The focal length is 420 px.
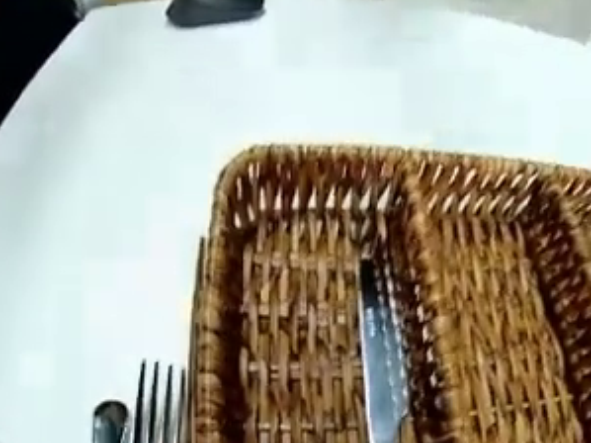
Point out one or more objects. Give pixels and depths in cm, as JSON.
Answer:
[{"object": "black computer mouse", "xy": [216, 4], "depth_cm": 37.0}]

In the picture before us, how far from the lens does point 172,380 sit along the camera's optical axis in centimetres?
17.8

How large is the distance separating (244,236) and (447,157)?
111 mm

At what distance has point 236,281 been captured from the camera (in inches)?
7.53

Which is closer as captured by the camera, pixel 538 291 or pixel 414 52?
pixel 538 291

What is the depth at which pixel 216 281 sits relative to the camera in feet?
0.504

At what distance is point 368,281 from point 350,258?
0.018 meters

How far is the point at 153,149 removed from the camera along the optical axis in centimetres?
27.4

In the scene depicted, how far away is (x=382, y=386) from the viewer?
0.171 metres

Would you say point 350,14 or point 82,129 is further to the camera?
point 350,14

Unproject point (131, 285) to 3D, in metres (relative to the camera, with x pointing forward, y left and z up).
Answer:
(0.211, 0.090, -0.031)

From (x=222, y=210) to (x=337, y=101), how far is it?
0.568 ft

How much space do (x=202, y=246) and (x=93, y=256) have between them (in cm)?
6.7

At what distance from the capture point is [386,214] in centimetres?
22.0

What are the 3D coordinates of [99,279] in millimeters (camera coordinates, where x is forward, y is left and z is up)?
(212, 110, -28)

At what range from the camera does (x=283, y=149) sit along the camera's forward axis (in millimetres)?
197

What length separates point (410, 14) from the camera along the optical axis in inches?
16.37

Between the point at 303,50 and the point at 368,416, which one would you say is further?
the point at 303,50
